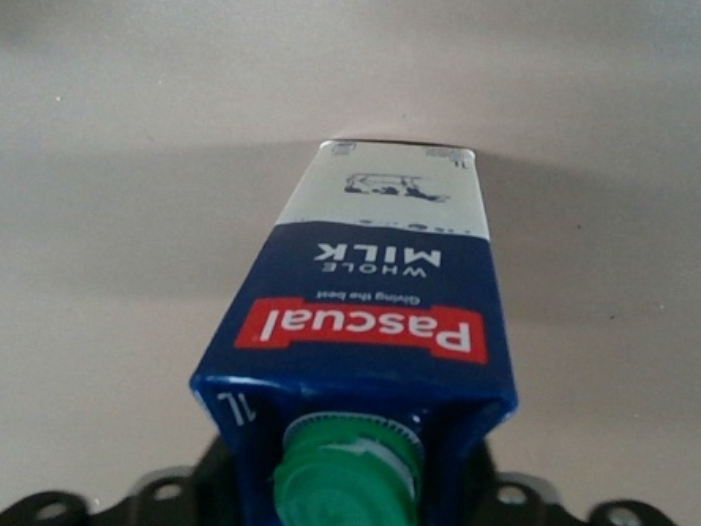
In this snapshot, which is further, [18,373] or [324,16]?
[18,373]

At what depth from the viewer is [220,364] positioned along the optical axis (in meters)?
0.13

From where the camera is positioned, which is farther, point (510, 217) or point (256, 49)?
point (510, 217)

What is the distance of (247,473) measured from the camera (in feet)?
0.43

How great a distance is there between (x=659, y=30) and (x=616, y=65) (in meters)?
0.02

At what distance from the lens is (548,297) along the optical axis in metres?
0.32

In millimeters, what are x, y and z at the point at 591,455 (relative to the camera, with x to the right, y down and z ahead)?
(144, 115, 361)

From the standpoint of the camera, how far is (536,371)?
1.110 ft

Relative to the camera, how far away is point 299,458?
120 millimetres

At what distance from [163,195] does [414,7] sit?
0.15m

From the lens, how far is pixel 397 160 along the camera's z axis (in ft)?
0.83

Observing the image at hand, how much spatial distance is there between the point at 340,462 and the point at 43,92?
0.843 feet

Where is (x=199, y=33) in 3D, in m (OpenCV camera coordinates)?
(-0.068, -0.103, 0.275)

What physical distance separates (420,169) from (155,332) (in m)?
0.19

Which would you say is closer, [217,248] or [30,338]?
[217,248]

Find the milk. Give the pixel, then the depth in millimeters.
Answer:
[381, 305], 143 millimeters

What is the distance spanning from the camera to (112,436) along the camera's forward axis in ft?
1.27

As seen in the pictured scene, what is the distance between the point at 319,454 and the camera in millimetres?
118
